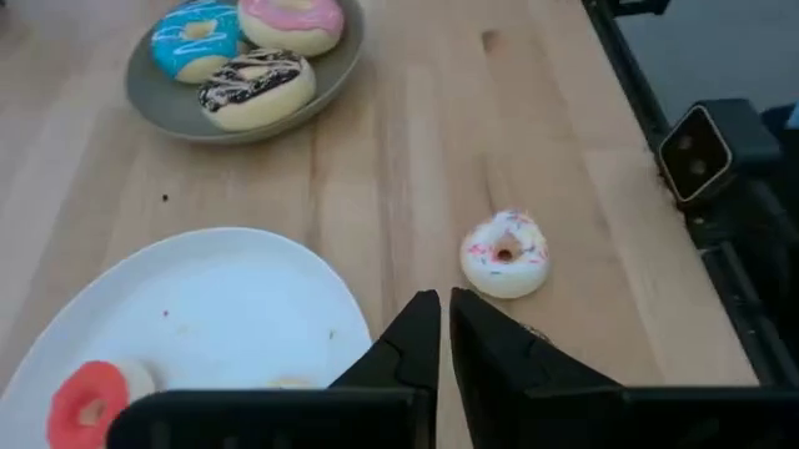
**Question for the scene: gripper goes 6 cm ahead in its facing direction — is the whitish-pink donut located at (x=504, y=253) still beyond it? Answer yes or no.**
yes

**can u tell if the whitish-pink donut located at (x=504, y=253) is left or right of gripper**
right

